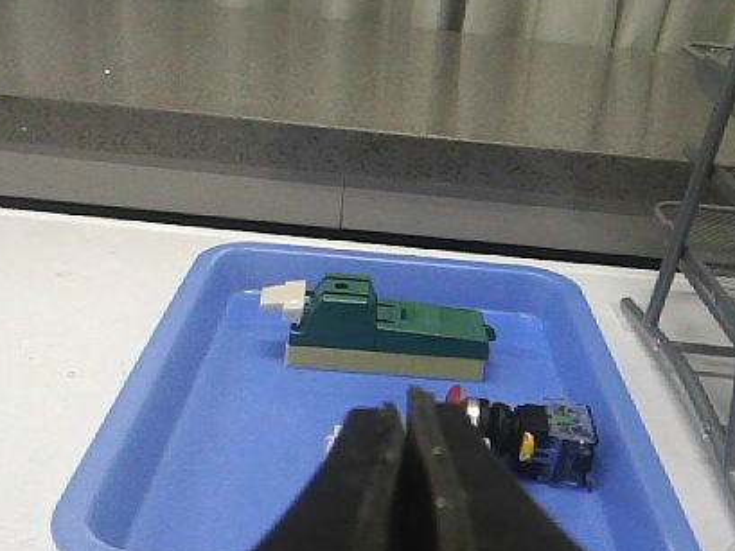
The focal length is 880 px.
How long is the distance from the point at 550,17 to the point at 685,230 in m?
0.77

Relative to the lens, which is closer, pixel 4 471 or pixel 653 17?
pixel 4 471

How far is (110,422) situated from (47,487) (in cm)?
4.1

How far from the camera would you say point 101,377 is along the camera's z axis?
0.51 m

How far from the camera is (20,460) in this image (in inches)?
17.21

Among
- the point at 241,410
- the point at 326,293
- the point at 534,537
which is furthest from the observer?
the point at 326,293

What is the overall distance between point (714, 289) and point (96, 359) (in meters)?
0.36

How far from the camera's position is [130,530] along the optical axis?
1.272 feet

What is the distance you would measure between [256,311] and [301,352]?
8.0 centimetres

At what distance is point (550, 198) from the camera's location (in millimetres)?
712

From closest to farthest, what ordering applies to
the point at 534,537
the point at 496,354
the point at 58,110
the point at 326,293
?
the point at 534,537 → the point at 326,293 → the point at 496,354 → the point at 58,110

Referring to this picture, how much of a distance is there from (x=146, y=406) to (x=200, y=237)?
28.7 cm

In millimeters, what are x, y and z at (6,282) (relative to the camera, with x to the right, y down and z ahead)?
(-244, 5, 610)

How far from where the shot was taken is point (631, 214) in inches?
28.10

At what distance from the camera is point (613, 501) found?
0.42 m

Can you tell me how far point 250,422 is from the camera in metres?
0.47

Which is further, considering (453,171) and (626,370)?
(453,171)

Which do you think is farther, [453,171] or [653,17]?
[653,17]

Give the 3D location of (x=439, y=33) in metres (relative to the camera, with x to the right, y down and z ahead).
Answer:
(0.101, -0.342, 1.235)

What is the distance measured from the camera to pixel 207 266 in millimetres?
589

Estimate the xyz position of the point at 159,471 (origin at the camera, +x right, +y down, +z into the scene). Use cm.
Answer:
(-9.9, 9.3, 42.8)

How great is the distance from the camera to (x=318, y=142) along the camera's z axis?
2.298ft

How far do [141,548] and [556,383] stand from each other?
0.27 meters
